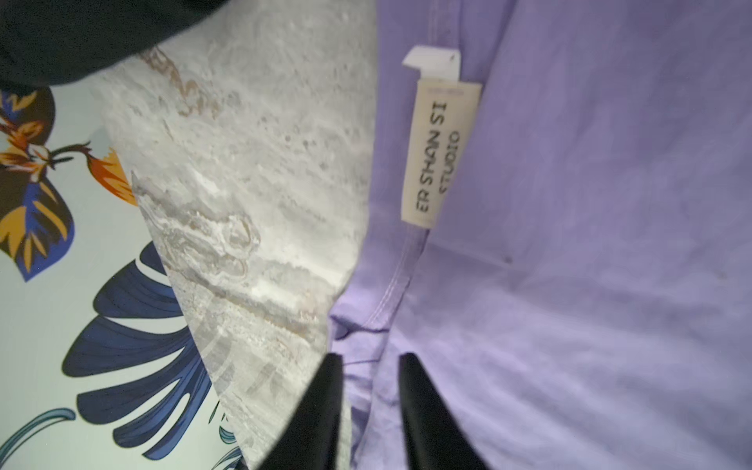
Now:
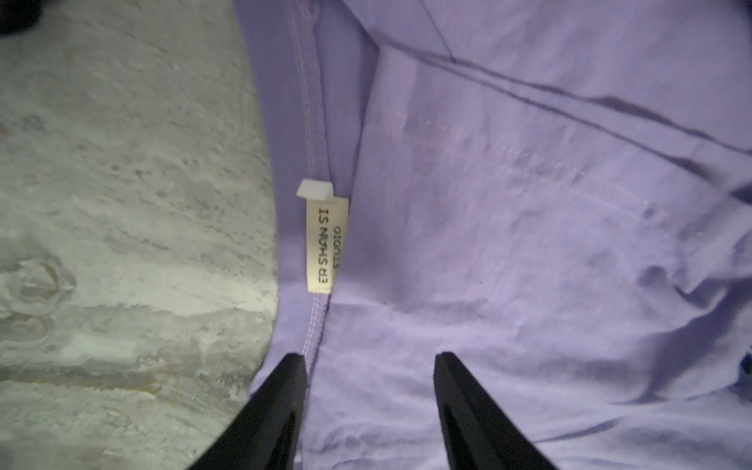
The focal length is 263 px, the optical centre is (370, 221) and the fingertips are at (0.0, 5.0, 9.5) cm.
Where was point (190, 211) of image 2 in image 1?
[347, 185]
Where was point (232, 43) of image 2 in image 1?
out of view
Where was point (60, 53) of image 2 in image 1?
[250, 26]
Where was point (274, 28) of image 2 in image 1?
out of view
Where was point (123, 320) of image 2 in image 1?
[290, 277]
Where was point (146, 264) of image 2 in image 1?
[308, 232]
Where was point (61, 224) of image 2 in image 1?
[251, 189]
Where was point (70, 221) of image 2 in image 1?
[257, 187]
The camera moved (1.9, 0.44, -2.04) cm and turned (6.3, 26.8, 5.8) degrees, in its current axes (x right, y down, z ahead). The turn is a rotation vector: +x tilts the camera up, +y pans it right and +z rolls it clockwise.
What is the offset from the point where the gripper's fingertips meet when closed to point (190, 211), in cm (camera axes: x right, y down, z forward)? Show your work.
In image 1: (347, 185)
Lens distortion: small
Corrected for the turn = (347, 185) rotated by (-6.3, -26.8, -5.8) degrees = (205, 221)
Shift in x = 205 - 190 = 15 px
Pixels from centre = 205 - 370 = -165 px
Depth = (focal length × move right - pixels from centre × move ahead) / shift = (263 × 1.9 - (-165) × (-2.04)) / 15 = (499.7 - 336.6) / 15 = 163.1 / 15 = 10.9 cm
Right of the camera = (x - centre x) × depth / focal length = (190 - 370) × 10.9 / 263 = -7.5 cm
Down from the camera = (y - centre y) × depth / focal length = (211 - 221) × 10.9 / 263 = -0.4 cm
Offset = (right, down, depth) - fingertips = (-7.5, -0.4, 10.9) - (0.0, 5.0, 9.5) = (-7.5, -5.4, 1.4) cm
Would closing now pinch that exact spot? no
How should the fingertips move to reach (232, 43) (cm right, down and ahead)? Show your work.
In image 1: out of view, so can't triangulate
Depth ≈ 8.7 cm
Right of the camera ≈ -4.6 cm
Down from the camera ≈ -5.5 cm
Offset = (right, down, depth) - fingertips = (-4.6, -5.5, 8.7) - (0.0, 5.0, 9.5) = (-4.6, -10.5, -0.8) cm
Would closing now pinch that exact spot? no
